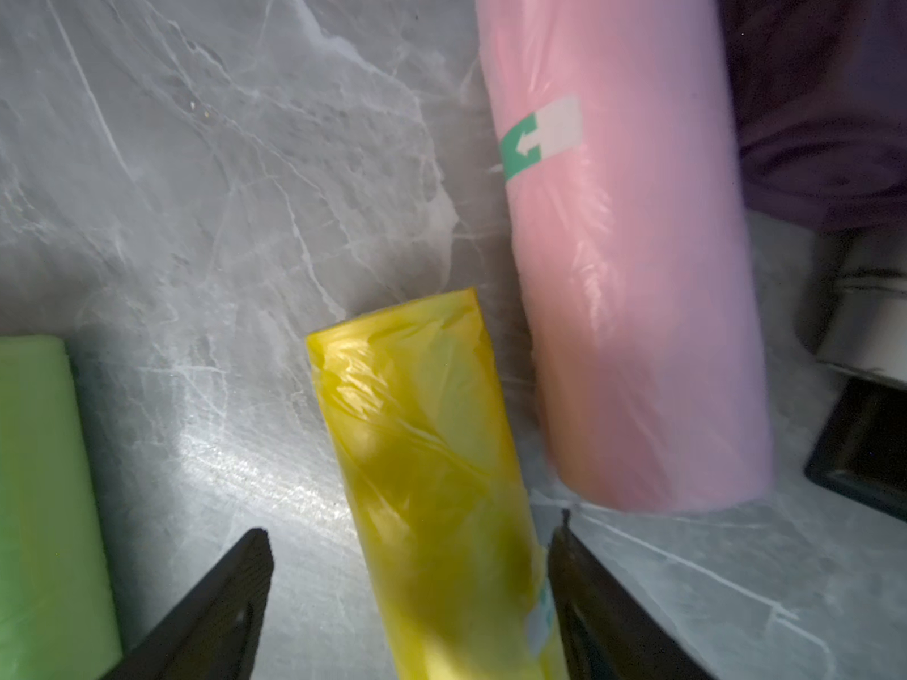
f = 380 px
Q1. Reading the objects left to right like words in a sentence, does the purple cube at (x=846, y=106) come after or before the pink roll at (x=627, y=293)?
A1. after

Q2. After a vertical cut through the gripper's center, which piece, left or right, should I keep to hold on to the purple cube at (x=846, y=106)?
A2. right

